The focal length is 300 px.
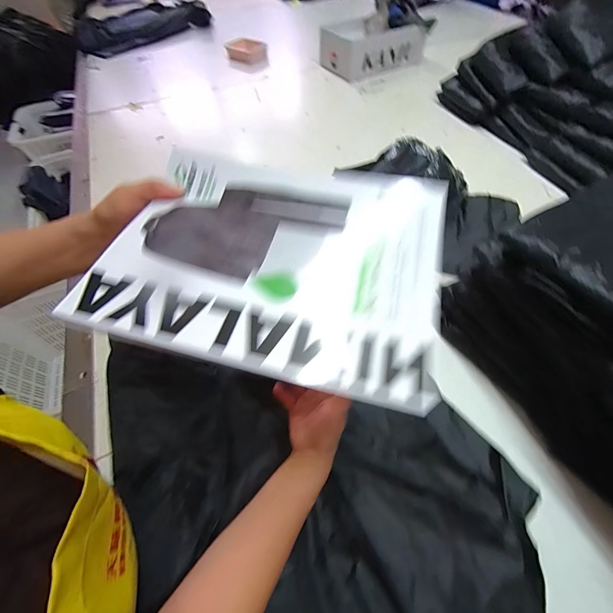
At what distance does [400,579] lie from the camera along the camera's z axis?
33.9 centimetres

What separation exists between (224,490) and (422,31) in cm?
154.7

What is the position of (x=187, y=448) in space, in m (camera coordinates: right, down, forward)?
(-0.165, 0.198, 0.423)

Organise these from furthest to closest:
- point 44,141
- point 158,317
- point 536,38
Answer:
1. point 44,141
2. point 536,38
3. point 158,317

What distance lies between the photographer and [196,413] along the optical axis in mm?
452

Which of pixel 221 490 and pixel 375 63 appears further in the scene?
pixel 375 63

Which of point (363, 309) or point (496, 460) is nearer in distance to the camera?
point (363, 309)

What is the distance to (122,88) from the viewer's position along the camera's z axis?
1186 mm

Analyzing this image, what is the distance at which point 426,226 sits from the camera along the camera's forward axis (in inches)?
11.05

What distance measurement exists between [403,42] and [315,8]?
3.761ft

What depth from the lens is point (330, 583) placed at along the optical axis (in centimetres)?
35.3

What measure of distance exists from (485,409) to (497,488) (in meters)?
0.131

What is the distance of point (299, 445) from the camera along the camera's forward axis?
372 millimetres

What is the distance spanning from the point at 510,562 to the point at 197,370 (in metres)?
0.452

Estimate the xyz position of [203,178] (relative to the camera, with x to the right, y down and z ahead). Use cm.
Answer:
(-10.9, -13.6, 32.3)

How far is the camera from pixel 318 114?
1104 mm

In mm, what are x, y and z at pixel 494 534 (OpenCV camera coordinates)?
(206, 249, 331)

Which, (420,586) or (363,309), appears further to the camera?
(420,586)

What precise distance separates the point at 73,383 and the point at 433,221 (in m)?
0.603

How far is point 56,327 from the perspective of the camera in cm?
131.1

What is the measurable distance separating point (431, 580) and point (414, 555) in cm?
2.5

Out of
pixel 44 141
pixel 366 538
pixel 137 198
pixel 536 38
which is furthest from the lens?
pixel 44 141

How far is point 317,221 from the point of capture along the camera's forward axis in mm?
298
